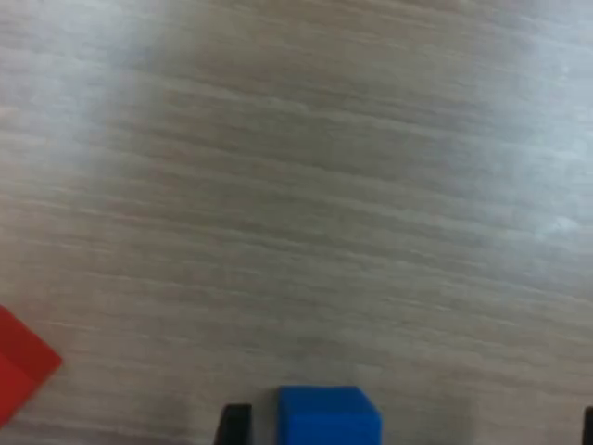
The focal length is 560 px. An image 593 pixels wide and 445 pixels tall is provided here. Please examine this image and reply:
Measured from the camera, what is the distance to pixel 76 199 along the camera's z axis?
0.166 meters

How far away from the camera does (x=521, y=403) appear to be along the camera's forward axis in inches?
7.08

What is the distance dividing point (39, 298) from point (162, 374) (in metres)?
0.042

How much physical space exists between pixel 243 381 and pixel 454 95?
0.358 ft

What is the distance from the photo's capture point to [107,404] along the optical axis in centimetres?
16.7

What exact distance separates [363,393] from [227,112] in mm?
93

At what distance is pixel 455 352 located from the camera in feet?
0.583

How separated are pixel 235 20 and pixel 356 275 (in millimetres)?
85

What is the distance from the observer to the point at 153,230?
6.62 inches

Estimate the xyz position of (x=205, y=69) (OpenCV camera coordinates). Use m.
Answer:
(-0.027, -0.046, 0.169)

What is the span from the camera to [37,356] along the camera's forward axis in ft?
0.507

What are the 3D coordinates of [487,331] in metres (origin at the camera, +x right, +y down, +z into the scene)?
(0.060, 0.034, 0.179)

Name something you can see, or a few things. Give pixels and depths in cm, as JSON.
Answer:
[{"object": "blue cube", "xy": [330, 425], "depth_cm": 14.8}]

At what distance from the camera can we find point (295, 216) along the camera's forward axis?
0.565ft

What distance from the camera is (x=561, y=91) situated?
0.591 ft
